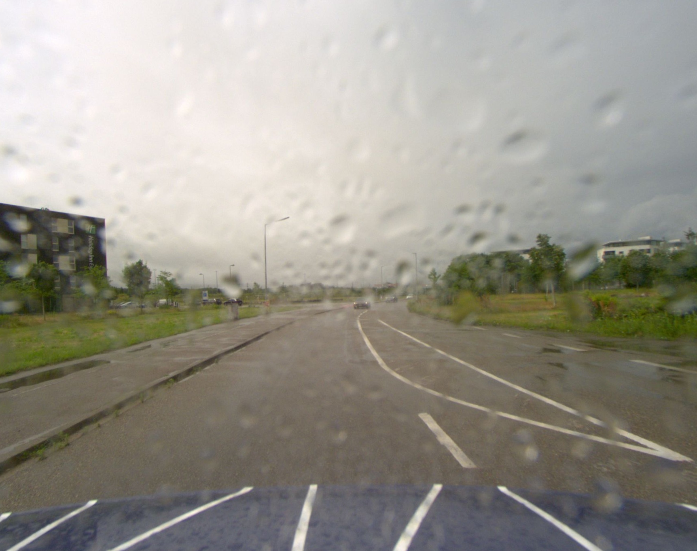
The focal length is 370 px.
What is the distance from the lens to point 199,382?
276 inches

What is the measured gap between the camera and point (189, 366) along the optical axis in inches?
332

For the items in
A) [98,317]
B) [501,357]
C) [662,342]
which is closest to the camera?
[501,357]

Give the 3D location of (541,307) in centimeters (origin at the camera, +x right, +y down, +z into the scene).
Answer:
(1583, 281, 3222)

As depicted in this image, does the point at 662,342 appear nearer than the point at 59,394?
No

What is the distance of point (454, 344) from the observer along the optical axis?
13343mm

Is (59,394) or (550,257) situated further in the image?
(550,257)

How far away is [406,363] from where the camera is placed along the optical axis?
9.47m

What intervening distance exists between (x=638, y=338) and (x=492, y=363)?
25.6ft

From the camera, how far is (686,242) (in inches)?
641

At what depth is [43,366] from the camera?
8.12 m

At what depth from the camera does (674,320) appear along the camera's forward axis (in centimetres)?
1485

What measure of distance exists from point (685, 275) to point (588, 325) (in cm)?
415

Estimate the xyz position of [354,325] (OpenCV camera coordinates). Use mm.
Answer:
(231, 2935, 21521)

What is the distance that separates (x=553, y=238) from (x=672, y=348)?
18.7 m

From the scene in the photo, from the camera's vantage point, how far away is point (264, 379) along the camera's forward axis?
24.2 ft

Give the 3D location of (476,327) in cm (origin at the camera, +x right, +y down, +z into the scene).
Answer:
(663, 280, 2004)

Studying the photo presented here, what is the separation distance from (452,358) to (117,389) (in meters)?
8.01

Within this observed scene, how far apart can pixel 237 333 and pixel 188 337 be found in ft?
6.59

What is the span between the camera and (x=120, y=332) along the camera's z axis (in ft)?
54.9

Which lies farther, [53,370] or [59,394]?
[53,370]

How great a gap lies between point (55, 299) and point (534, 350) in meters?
73.4

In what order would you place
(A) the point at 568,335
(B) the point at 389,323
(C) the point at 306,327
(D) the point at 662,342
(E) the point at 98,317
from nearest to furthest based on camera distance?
1. (D) the point at 662,342
2. (A) the point at 568,335
3. (C) the point at 306,327
4. (B) the point at 389,323
5. (E) the point at 98,317
